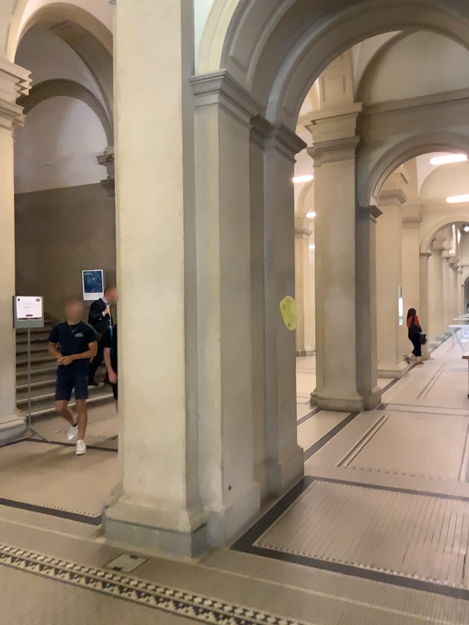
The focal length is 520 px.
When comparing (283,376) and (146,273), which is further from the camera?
(283,376)

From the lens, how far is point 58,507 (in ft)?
13.8

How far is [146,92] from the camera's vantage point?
362 centimetres

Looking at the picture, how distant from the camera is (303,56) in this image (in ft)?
14.8

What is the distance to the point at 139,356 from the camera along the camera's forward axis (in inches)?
143

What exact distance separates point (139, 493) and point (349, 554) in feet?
4.81

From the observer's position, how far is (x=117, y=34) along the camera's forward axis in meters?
3.71

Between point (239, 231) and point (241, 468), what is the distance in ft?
5.80

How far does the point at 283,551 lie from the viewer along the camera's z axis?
3422mm

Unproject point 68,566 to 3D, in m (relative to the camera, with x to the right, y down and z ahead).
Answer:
(-1.03, 1.63, 3.24)

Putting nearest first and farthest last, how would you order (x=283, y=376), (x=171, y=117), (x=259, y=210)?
(x=171, y=117), (x=259, y=210), (x=283, y=376)

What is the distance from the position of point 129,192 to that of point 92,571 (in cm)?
249

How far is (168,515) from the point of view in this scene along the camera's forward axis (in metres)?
3.51

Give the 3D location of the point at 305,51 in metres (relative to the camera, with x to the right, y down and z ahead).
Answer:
(0.62, -2.20, 4.48)

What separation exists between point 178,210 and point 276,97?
5.56ft

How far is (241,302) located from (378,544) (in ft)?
6.28

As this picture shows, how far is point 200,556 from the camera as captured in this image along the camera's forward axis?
11.1 ft

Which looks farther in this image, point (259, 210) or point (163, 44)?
point (259, 210)

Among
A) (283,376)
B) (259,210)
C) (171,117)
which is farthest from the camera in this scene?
(283,376)

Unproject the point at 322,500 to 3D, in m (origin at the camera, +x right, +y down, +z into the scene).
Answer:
(0.74, 1.63, 4.33)

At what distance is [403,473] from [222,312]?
2529mm

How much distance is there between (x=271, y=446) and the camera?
4574mm

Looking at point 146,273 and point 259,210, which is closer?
point 146,273
